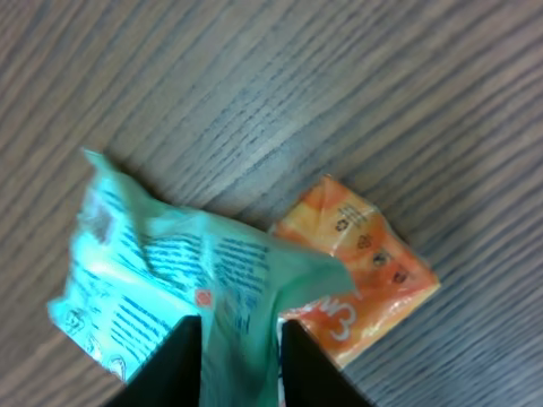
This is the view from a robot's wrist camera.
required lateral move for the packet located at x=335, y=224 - right
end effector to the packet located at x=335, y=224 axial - 4.9 cm
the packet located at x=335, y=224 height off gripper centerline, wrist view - up 0.7 cm
